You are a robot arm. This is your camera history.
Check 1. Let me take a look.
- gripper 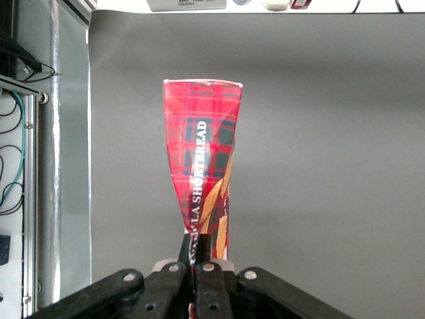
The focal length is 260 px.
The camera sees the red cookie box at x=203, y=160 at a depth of 133 millimetres.
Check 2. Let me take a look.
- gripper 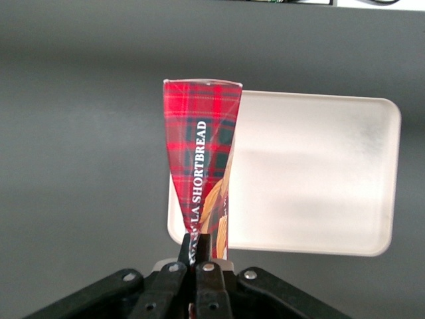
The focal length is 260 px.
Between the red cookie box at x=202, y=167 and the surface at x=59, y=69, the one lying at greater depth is the surface at x=59, y=69.
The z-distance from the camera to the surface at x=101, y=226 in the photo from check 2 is 452 millimetres.
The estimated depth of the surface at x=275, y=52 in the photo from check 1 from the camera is 555 millimetres.
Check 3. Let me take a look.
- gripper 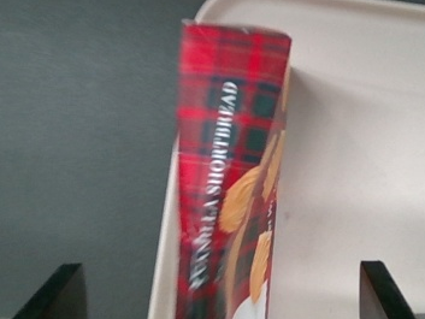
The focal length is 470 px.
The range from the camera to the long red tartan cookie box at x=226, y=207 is 165 millimetres.
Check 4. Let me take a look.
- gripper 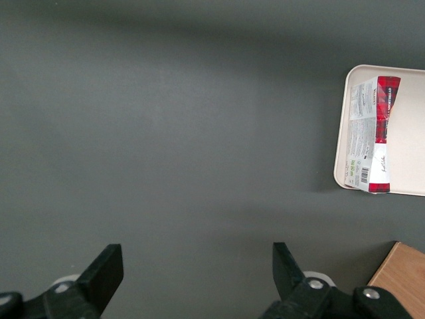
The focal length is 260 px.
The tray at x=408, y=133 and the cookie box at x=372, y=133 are 152 millimetres apart.
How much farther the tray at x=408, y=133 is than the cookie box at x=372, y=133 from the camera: 80 millimetres.
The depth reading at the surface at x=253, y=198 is 571 millimetres.
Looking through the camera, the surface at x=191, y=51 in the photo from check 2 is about 438 millimetres away.
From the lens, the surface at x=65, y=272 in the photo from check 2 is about 457 millimetres away.
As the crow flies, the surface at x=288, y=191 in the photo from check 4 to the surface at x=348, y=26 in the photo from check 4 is 374 millimetres.
